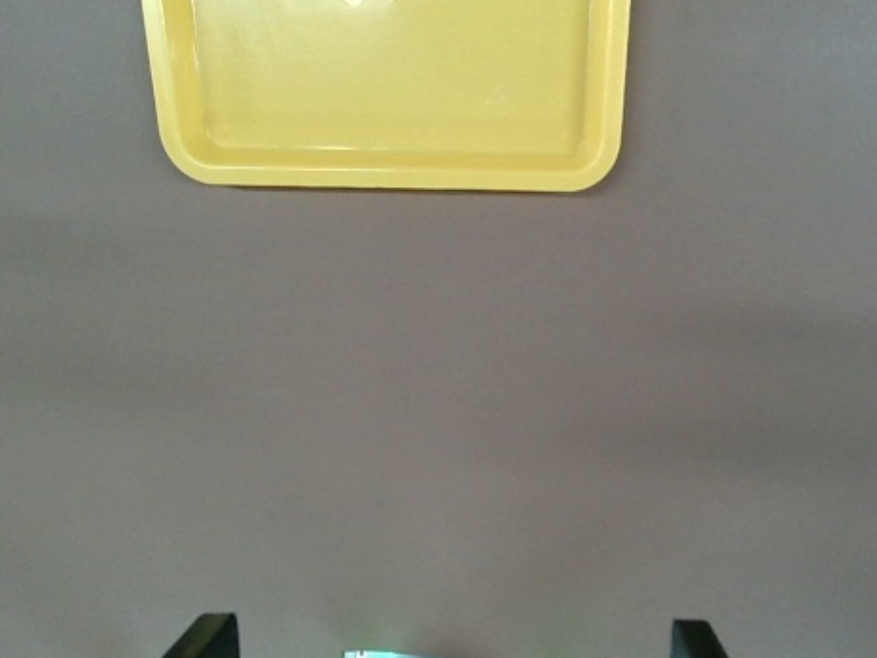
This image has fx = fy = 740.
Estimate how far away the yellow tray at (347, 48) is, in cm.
51.6
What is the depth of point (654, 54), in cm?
53.3
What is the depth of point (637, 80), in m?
0.539
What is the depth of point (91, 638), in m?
0.719
